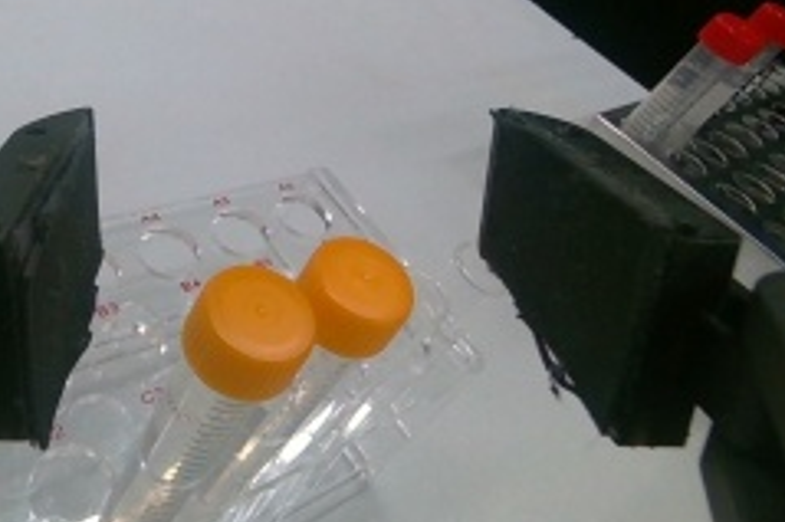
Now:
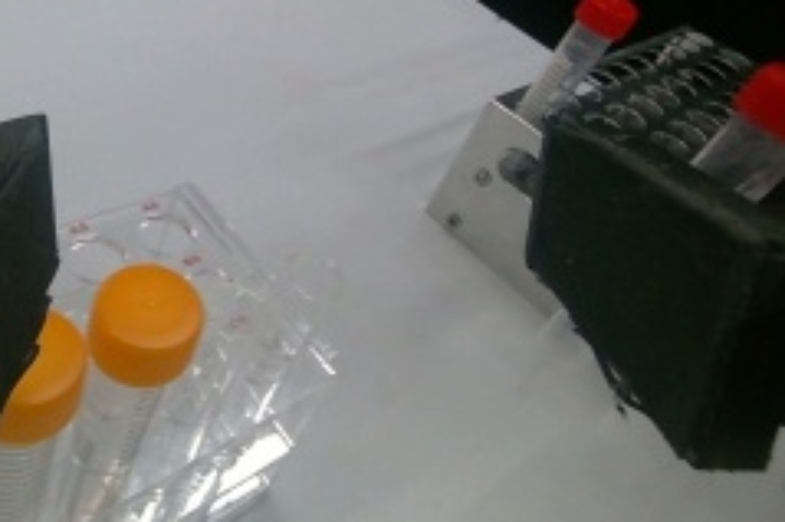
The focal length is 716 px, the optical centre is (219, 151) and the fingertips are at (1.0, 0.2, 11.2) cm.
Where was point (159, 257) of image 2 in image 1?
[297, 237]
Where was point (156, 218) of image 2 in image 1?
[290, 199]
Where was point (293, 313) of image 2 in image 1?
[431, 304]
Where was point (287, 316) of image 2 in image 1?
[425, 307]
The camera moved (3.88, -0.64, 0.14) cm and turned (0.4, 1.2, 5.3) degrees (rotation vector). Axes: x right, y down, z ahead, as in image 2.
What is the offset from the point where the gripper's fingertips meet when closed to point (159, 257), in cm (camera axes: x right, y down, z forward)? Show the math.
Same point in image 1: (297, 237)
Lens distortion: small
Corrected for the turn = (297, 237) rotated by (-0.4, -1.2, -5.3) degrees = (290, 235)
Parallax in x = 290 - 159 = 131 px
Pixels from centre = 290 - 219 = 71 px
Depth = (focal length * move right - pixels from centre * move ahead) / parallax = (716 * 3.88 - 71 * 0.14) / 131 = (2778.08 - 9.94) / 131 = 2768.14 / 131 = 21.1 cm
Right of the camera = (x - centre x) * depth / focal length = (159 - 219) * 21.1 / 716 = -1.8 cm
Down from the camera = (y - centre y) * depth / focal length = (257 - 151) * 21.1 / 716 = 3.1 cm
Offset = (right, down, depth) - fingertips = (-1.8, 3.1, 21.1) - (1.0, 0.2, 11.2) = (-2.8, 2.9, 9.9) cm
Between the fingers? no
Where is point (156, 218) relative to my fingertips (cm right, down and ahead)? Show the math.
Same point in image 1: (290, 199)
Lens distortion: small
Corrected for the turn = (290, 199) rotated by (-0.4, -1.2, -5.3) degrees = (279, 198)
Parallax in x = 279 - 156 = 123 px
Pixels from centre = 279 - 219 = 60 px
Depth = (focal length * move right - pixels from centre * move ahead) / parallax = (716 * 3.88 - 60 * 0.14) / 123 = (2778.08 - 8.4) / 123 = 2769.68 / 123 = 22.5 cm
Right of the camera = (x - centre x) * depth / focal length = (156 - 219) * 22.5 / 716 = -2.0 cm
Down from the camera = (y - centre y) * depth / focal length = (218 - 151) * 22.5 / 716 = 2.1 cm
Offset = (right, down, depth) - fingertips = (-2.0, 2.1, 22.5) - (1.0, 0.2, 11.2) = (-3.0, 1.9, 11.3) cm
Between the fingers? no
